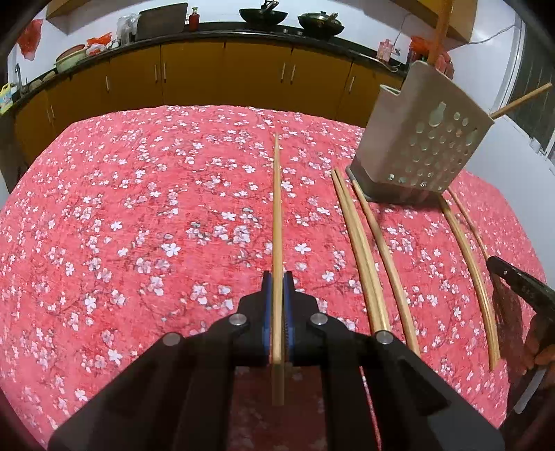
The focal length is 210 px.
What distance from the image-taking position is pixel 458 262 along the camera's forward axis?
170mm

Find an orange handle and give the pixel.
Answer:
(438, 31)

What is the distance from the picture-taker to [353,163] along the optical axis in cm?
21.7

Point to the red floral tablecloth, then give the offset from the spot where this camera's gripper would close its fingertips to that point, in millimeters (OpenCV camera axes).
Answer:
(138,207), offset (-113, -50, 18)

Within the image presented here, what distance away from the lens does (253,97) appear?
112.7 centimetres

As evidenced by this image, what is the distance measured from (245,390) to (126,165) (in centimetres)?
22.7

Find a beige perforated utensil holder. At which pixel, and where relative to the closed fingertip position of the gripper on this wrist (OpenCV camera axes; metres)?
[423,138], offset (0.127, -0.111, 0.011)

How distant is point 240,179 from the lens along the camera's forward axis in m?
0.188

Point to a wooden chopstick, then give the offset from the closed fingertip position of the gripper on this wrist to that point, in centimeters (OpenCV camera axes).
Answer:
(276, 215), offset (0.0, -4.3, 2.5)

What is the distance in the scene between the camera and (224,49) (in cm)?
84.9

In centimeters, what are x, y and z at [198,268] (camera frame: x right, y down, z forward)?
(-5.0, 2.7, 12.8)

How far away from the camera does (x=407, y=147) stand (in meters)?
0.151

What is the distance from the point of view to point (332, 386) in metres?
0.045

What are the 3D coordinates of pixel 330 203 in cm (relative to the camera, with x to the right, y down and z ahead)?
(4.9, -2.1, 18.8)

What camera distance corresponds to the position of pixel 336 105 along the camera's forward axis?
1.203 m

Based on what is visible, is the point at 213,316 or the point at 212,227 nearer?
the point at 213,316

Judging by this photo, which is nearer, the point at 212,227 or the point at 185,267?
the point at 185,267

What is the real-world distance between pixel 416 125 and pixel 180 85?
1327mm

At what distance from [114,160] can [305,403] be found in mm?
280

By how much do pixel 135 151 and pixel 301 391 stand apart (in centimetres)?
27.0

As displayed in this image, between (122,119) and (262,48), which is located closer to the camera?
(122,119)
